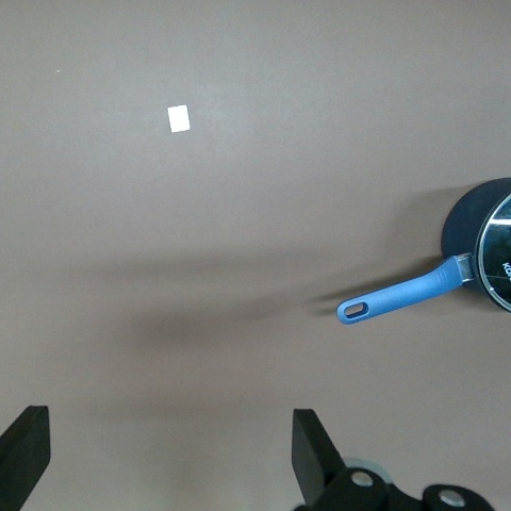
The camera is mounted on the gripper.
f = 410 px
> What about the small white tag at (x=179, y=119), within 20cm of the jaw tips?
No.
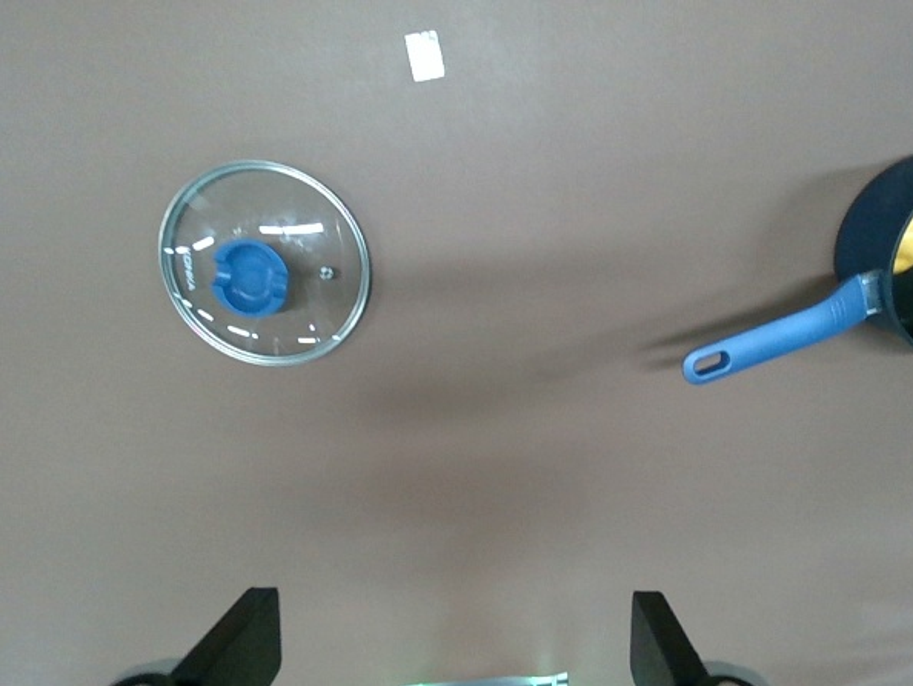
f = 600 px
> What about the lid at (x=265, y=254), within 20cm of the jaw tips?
No.
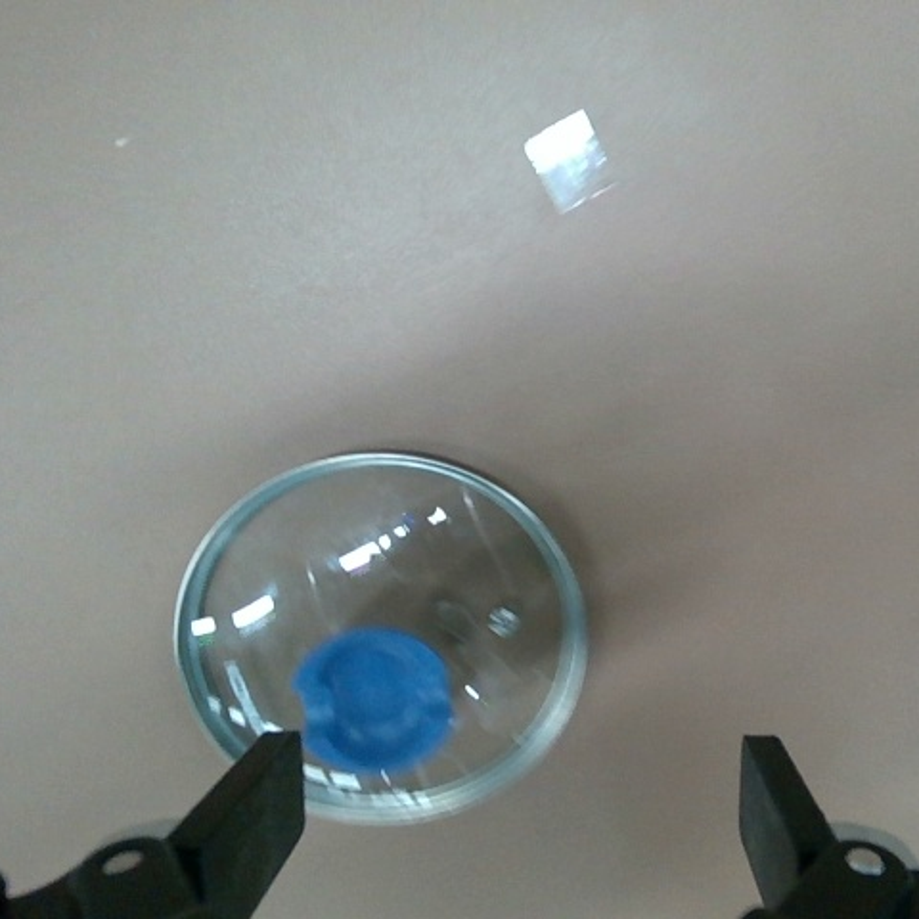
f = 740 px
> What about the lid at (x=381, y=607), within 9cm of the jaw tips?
No.
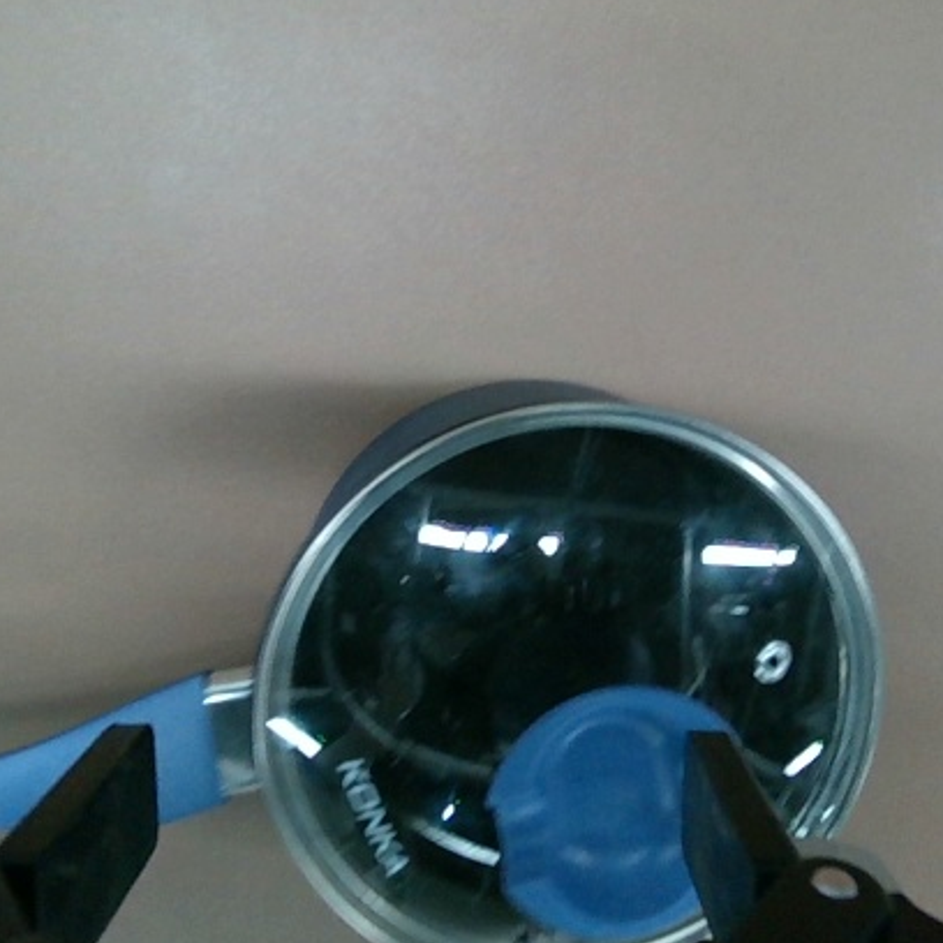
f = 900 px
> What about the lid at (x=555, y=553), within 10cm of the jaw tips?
Yes.
